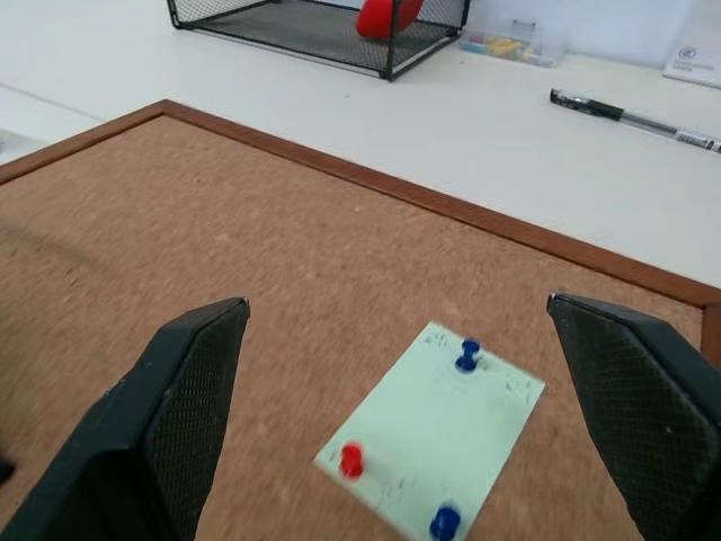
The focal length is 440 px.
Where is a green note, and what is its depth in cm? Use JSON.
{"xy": [430, 443], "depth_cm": 14.9}
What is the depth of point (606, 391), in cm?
8.1
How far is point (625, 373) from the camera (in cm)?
7.5
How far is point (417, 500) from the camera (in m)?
0.14
